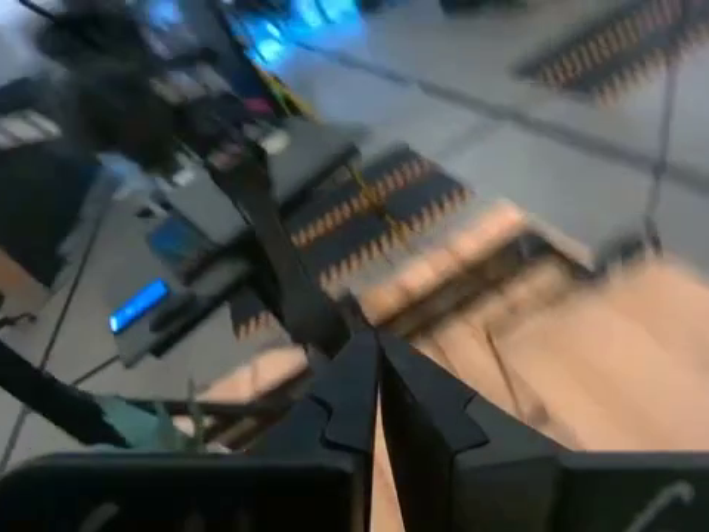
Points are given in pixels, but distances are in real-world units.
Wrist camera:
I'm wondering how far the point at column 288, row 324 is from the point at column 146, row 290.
0.642 m
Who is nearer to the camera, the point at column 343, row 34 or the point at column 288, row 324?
the point at column 288, row 324
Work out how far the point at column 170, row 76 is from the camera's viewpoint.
0.364 m
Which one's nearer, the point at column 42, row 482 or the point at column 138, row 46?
the point at column 42, row 482
